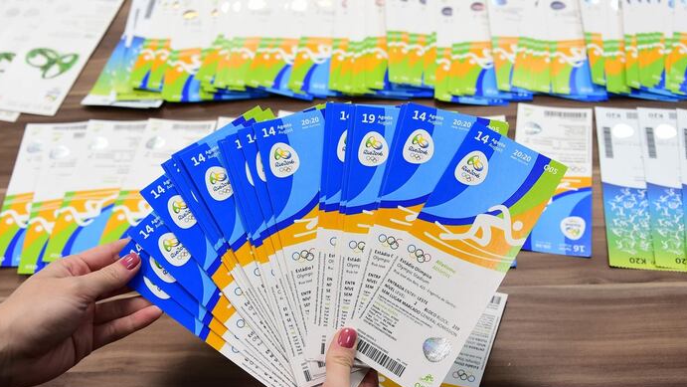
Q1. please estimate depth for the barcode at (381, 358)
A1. Looks like 0.560 metres.

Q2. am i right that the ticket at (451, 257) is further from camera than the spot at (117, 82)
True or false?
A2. False.

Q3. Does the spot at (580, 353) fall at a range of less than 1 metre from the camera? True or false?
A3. True.

